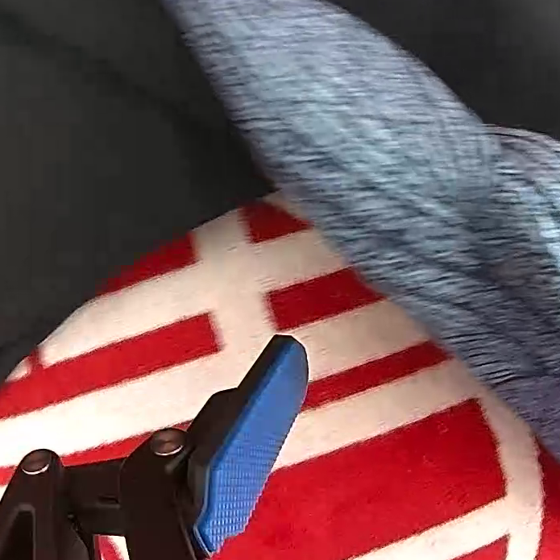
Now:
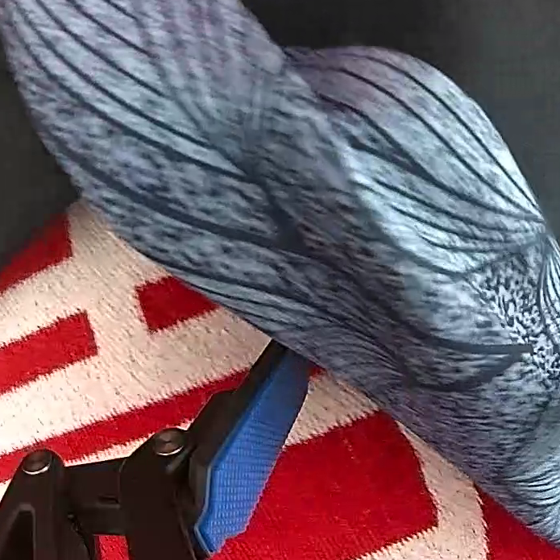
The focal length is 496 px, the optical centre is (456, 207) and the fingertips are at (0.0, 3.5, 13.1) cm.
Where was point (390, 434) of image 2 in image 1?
[478, 416]
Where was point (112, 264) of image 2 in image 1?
[244, 270]
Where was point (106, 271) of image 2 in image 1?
[237, 276]
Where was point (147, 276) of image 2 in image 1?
[279, 282]
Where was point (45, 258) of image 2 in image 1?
[170, 261]
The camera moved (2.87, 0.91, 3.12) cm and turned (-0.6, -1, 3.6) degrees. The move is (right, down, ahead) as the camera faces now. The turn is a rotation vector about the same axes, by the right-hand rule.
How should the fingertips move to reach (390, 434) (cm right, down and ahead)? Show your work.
Same point in image 1: (478, 416)
Lens distortion: too large to triangulate
Estimated depth ≈ 13.2 cm
Right of the camera ≈ -1.9 cm
Down from the camera ≈ 6.6 cm
Offset = (right, down, depth) − fingertips = (-1.9, 6.6, 13.2) − (0.0, 3.5, 13.1) = (-1.9, 3.1, 0.1) cm
Between the fingers? no
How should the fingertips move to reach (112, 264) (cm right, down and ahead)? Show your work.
Same point in image 1: (244, 270)
Lens distortion: too large to triangulate
Estimated depth ≈ 11.9 cm
Right of the camera ≈ -10.1 cm
Down from the camera ≈ 1.7 cm
Offset = (right, down, depth) − fingertips = (-10.1, 1.7, 11.9) − (0.0, 3.5, 13.1) = (-10.1, -1.8, -1.2) cm
Between the fingers? no
